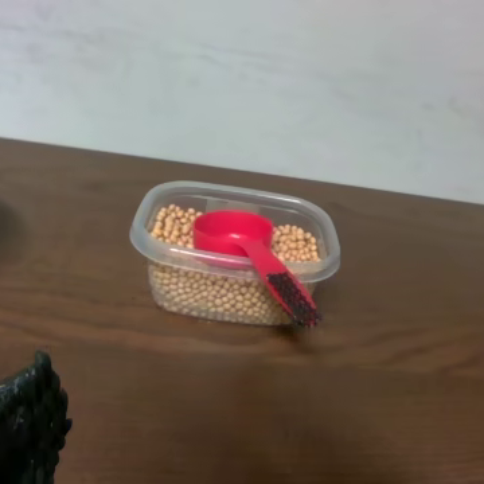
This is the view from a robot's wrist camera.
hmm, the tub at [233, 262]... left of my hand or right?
left

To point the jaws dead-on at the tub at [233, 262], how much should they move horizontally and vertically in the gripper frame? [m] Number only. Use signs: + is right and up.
(-0.025, -0.069)

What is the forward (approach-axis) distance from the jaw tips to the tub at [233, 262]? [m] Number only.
0.196

